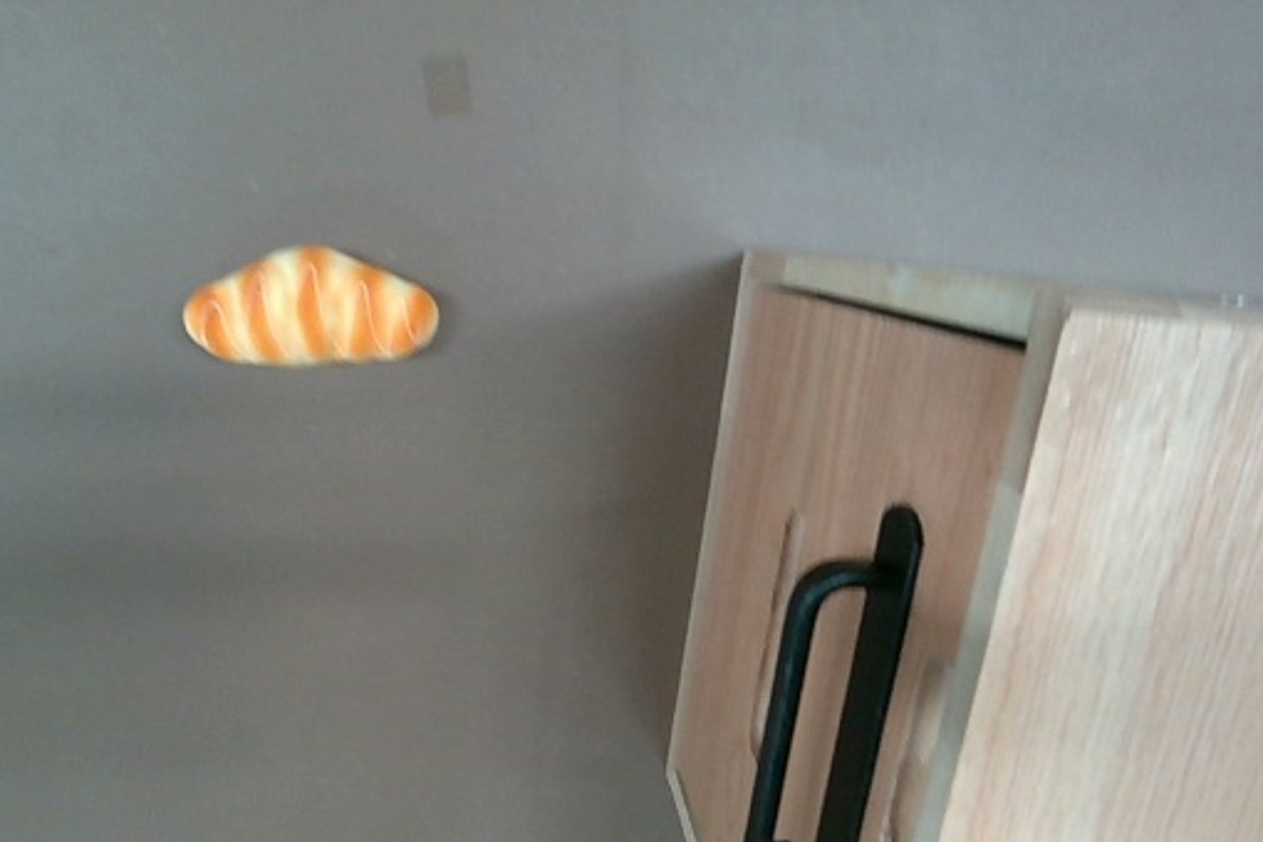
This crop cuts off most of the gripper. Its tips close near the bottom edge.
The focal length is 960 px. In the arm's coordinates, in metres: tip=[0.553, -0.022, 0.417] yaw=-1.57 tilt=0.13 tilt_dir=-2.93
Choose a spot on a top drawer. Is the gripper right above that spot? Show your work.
Top drawer: pixel (820, 568)
Going straight down, the gripper lands at: (484, 389)
Offset right in the picture ≈ 0.115 m
Offset up in the picture ≈ -0.016 m
Picture right, in the arm's axes = (cos(yaw), sin(yaw)) = (cos(-1.57), sin(-1.57)) = (0.001, -1.000)
Picture up, in the arm's axes = (-sin(yaw), cos(yaw)) = (1.000, 0.001)
Move = offset right × picture right + offset up × picture up = 0.115 × (0.001, -1.000) + (-0.016) × (1.000, 0.001) = (-0.016, -0.115) m
Goal = tip + move = (0.553, -0.022) + (-0.016, -0.115) = (0.537, -0.137) m
Length of the move = √((-0.016)² + (-0.115)²) = 0.116 m
Lined up (within 0.02 m)? 0.116 ≥ 0.02, so no
